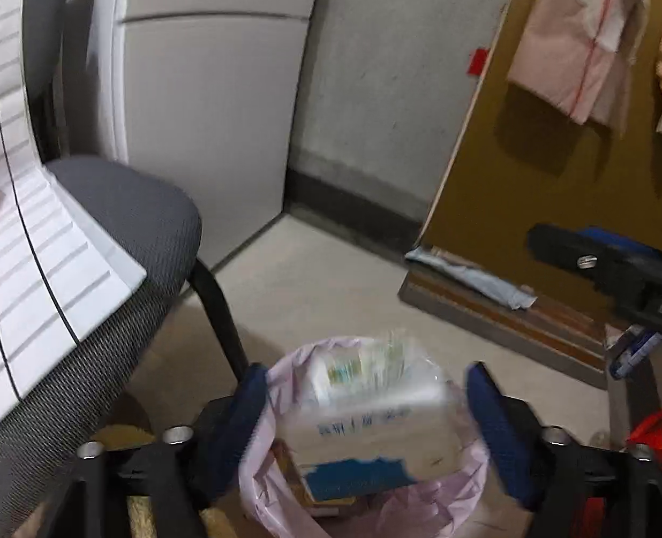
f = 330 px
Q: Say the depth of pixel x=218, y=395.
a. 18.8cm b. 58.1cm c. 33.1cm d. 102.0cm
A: b
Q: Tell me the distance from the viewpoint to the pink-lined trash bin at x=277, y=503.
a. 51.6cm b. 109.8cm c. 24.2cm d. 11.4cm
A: c
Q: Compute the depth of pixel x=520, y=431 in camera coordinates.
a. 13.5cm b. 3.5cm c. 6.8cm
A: c
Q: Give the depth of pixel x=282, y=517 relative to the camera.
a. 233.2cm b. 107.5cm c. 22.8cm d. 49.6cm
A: c
